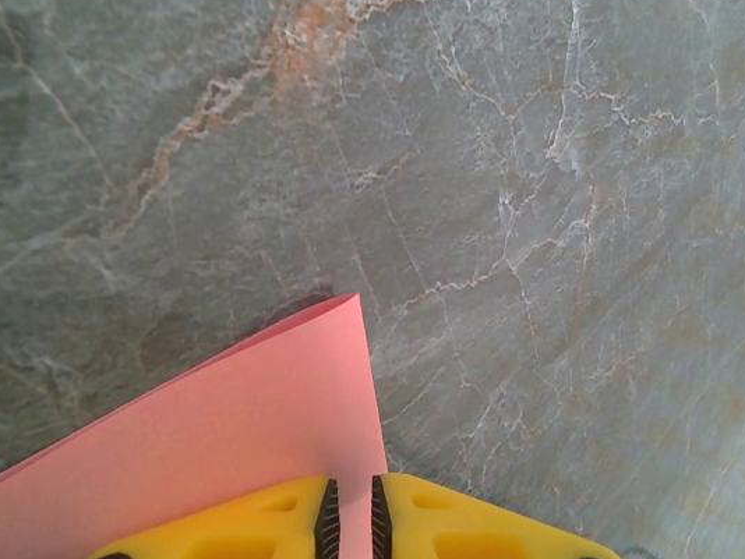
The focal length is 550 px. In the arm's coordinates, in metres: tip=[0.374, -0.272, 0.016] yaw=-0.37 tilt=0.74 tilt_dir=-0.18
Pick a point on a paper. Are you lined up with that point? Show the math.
Paper: at (278, 410)
Spot straight below the gripper: (349, 495)
Offset right in the image ≈ -0.013 m
Offset up in the image ≈ 0.022 m
Image right, in the arm's axes = (cos(yaw), sin(yaw)) = (cos(-0.37), sin(-0.37)) = (0.932, -0.362)
Image up, in the arm's axes = (-sin(yaw), cos(yaw)) = (0.362, 0.932)
Move = offset right × image right + offset up × image up = -0.013 × (0.932, -0.362) + 0.022 × (0.362, 0.932) = (-0.004, 0.025) m
Goal = tip + move = (0.374, -0.272) + (-0.004, 0.025) = (0.370, -0.247) m
Distance to move = √((-0.004)² + 0.025²) = 0.025 m
Lined up (within 0.02 m)? 0.025 ≥ 0.02, so no
